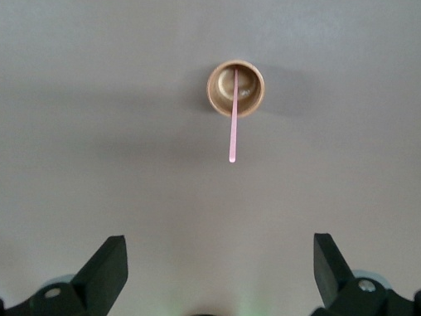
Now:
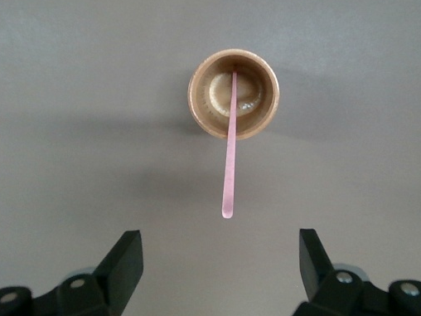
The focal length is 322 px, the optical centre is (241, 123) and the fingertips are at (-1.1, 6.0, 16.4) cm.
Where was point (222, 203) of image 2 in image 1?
[229, 153]
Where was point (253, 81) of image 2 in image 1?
[249, 75]
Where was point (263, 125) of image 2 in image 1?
[256, 107]
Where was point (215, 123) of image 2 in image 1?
[224, 106]
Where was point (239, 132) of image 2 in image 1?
[239, 112]
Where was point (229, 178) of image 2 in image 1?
[232, 141]
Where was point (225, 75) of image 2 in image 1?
[230, 71]
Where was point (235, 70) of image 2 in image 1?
[237, 68]
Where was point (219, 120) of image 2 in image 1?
[226, 103]
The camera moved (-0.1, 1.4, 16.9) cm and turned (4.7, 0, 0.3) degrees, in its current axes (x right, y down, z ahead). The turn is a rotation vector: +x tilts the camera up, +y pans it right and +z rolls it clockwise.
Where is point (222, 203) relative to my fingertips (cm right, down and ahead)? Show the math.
Same point in image 1: (229, 153)
Lens distortion: small
Without the rotation = (229, 153) rotated by (-4.7, 0, -0.3) degrees = (229, 180)
Shift in y = 180 - 203 = -23 px
Pixels from centre = 180 - 123 = 57 px
Depth = (focal length * move down - pixels from centre * move ahead) / shift = (322 * 1.4 - 57 * 16.9) / (-23) = (450.8 - 963.3) / (-23) = -512.5 / (-23) = 22.3 cm
Right of the camera = (x - centre x) * depth / focal length = (222 - 241) * 22.3 / 322 = -1.3 cm
Down from the camera = (y - centre y) * depth / focal length = (203 - 123) * 22.3 / 322 = 5.5 cm
Offset = (right, down, depth) - fingertips = (-1.3, 5.5, 22.3) - (-1.1, 6.0, 16.4) = (-0.2, -0.5, 5.9) cm
Between the fingers? no
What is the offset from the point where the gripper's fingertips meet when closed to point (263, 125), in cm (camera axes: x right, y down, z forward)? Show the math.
Same point in image 1: (256, 107)
Lens distortion: small
Without the rotation = (256, 107) rotated by (-4.7, 0, -0.3) degrees = (256, 133)
Shift in y = 133 - 125 = 8 px, too small to triangulate
Depth ~ 29.1 cm
Right of the camera = (x - centre x) * depth / focal length = (263 - 241) * 29.1 / 322 = 2.0 cm
Down from the camera = (y - centre y) * depth / focal length = (125 - 123) * 29.1 / 322 = 0.2 cm
Offset = (right, down, depth) - fingertips = (2.0, 0.2, 29.1) - (-1.1, 6.0, 16.4) = (3.1, -5.8, 12.7) cm
Between the fingers? no
